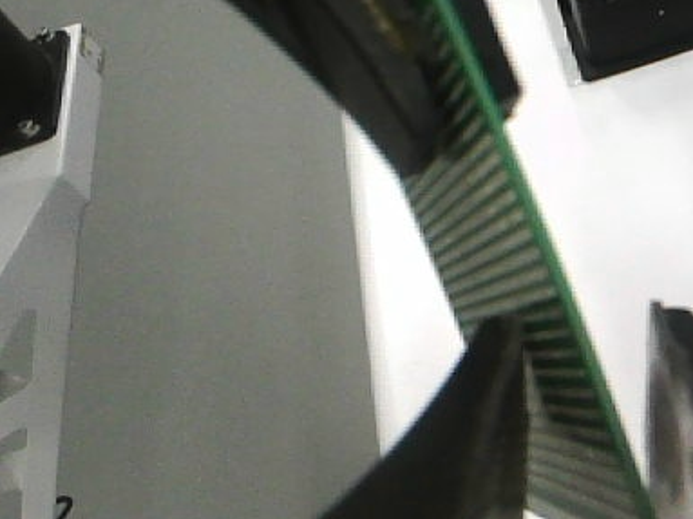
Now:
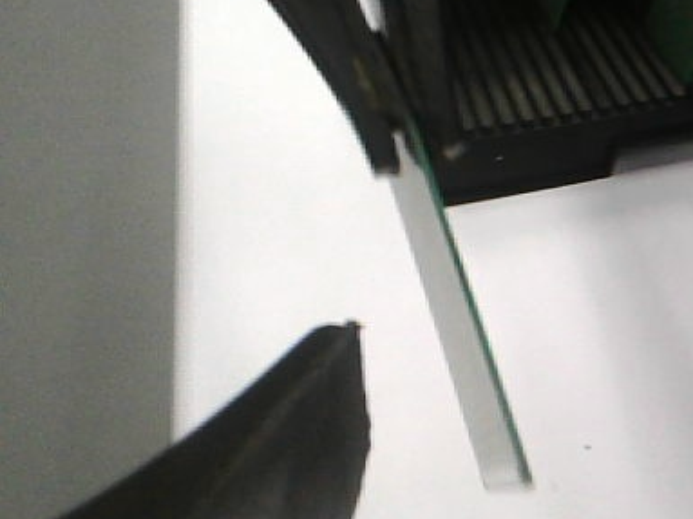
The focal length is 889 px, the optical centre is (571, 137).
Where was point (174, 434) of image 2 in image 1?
[372, 335]
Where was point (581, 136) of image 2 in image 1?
out of view
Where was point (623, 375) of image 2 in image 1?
out of view
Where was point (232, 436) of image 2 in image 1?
on the gripper
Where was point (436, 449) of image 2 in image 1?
[636, 328]
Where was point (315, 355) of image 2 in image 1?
on the gripper
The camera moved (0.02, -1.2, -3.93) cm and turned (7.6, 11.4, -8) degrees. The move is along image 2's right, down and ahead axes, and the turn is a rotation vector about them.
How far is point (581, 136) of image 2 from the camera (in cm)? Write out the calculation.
Match in image 1: out of view, so can't triangulate
Depth by eye ≈ 41.7 cm
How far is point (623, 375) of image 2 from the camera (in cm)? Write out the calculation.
Match in image 1: out of view, so can't triangulate
Depth by eye ≈ 35.3 cm
